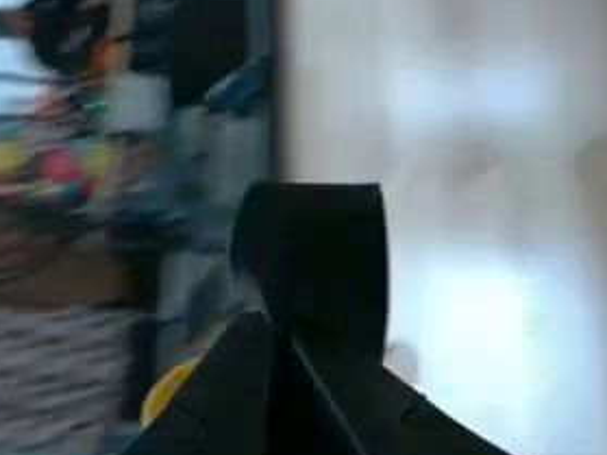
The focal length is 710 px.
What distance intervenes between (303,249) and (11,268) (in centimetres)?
264.7

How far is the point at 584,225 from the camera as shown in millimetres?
273

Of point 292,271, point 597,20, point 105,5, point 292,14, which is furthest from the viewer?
point 105,5

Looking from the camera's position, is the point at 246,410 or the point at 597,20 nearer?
the point at 246,410

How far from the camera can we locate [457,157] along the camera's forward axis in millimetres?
361

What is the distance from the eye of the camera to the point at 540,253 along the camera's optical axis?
293mm

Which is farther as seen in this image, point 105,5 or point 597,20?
point 105,5

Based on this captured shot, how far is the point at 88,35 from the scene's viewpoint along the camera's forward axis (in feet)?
9.568

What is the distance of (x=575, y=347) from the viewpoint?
0.880 ft

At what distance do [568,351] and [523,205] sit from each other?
0.217 ft

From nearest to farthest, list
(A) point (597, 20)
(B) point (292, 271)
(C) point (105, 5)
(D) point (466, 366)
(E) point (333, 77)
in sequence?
(B) point (292, 271) → (A) point (597, 20) → (D) point (466, 366) → (E) point (333, 77) → (C) point (105, 5)

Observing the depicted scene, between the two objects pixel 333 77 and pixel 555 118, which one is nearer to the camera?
pixel 555 118

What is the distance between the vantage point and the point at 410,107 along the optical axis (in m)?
0.416

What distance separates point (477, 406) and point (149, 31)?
9.191 feet

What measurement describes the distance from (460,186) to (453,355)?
82 mm

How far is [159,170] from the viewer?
2788 mm

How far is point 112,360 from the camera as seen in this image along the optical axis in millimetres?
2581

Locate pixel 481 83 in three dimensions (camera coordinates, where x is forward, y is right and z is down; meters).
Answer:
(0.350, 0.084, -0.069)

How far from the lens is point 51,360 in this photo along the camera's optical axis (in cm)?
250.0

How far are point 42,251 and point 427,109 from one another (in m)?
2.415

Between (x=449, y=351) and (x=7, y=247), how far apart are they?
97.63 inches

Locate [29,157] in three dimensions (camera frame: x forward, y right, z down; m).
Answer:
(2.624, -1.063, -0.270)

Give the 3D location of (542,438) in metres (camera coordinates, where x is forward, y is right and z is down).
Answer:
(0.275, 0.088, 0.079)
